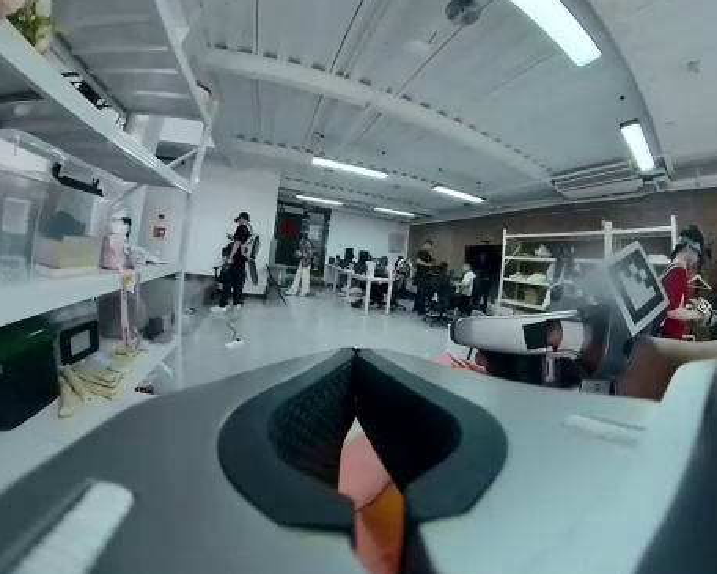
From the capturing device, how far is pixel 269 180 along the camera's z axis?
14.804 feet

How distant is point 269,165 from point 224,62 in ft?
10.287

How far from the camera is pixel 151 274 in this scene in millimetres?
800

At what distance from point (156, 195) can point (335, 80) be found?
4176mm

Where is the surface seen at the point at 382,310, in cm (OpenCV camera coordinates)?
(53.2, 52.3, 523.6)

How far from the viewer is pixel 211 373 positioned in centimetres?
187.7

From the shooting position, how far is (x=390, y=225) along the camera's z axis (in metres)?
5.716

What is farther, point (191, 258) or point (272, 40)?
point (191, 258)

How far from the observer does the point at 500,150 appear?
2.548 metres

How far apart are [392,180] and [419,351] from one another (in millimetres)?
3147

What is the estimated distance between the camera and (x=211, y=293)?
393.3 cm

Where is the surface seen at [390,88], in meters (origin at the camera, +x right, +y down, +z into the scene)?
(0.341, -1.962, 1.837)

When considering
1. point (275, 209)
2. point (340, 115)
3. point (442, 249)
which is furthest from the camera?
point (442, 249)

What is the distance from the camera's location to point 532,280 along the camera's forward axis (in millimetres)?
3807

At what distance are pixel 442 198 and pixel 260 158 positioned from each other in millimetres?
3962

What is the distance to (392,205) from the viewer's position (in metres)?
5.133

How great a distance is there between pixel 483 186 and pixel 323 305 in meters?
4.178

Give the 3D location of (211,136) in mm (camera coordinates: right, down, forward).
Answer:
(-2175, -2112, 2638)

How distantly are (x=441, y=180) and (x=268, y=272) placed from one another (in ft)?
13.218

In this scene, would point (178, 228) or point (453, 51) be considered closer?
point (453, 51)

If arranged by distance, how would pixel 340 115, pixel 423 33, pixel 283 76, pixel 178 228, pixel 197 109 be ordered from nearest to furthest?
pixel 197 109 < pixel 423 33 < pixel 283 76 < pixel 340 115 < pixel 178 228

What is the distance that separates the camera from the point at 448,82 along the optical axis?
63.98 inches

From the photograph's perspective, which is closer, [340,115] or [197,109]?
[197,109]
